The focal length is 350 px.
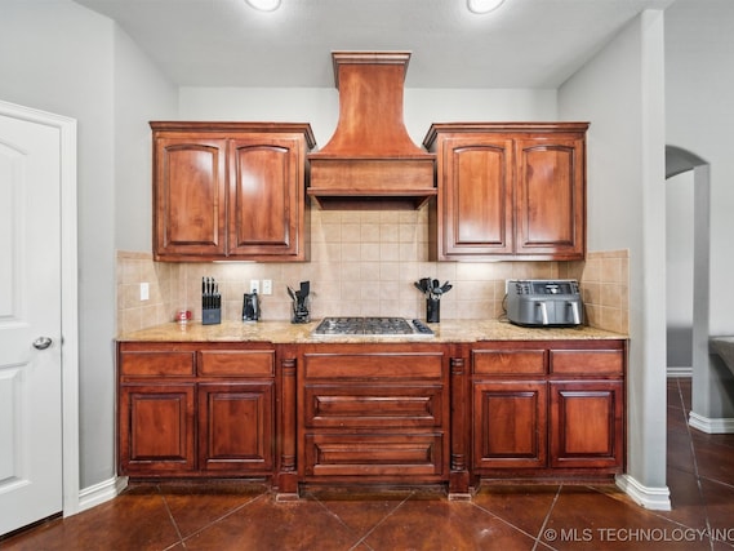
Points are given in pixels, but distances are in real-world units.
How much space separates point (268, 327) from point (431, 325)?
44.7 inches

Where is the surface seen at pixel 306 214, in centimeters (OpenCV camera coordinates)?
(-44, -44, 250)

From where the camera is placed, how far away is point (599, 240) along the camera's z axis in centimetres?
230

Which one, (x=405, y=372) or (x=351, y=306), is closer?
(x=405, y=372)

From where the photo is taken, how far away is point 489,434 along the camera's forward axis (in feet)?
6.74

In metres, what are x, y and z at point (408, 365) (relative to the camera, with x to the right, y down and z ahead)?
(0.24, 0.52, 2.00)

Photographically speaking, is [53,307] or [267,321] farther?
[267,321]

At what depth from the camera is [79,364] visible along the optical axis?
6.27 ft

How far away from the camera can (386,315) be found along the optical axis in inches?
108

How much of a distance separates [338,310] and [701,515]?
7.92 ft

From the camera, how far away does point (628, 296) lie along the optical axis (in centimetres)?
206

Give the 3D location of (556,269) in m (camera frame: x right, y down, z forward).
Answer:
(1.51, -0.05, 2.75)

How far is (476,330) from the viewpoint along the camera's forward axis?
223cm

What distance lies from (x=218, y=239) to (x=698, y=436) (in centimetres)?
393

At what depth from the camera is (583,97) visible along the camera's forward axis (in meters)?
2.48

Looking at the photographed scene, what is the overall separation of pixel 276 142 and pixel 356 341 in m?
1.43

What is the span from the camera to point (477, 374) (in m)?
2.06

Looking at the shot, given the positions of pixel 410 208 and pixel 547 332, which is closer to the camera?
pixel 547 332

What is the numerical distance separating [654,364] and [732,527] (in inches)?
32.4

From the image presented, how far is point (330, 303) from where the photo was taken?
2.74 meters

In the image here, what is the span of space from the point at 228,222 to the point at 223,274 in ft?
1.79
